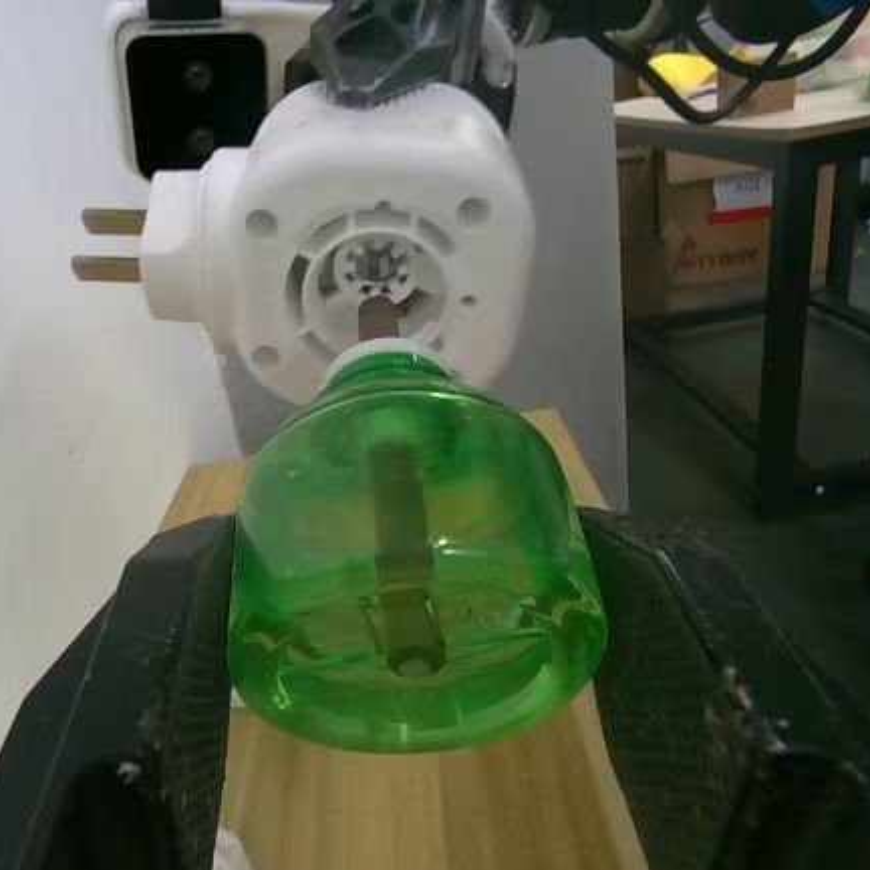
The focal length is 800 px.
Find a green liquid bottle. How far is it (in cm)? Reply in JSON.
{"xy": [415, 605], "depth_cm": 8.0}
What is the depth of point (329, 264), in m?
0.14
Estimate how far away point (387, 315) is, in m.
0.14
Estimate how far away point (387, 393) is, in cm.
9.5
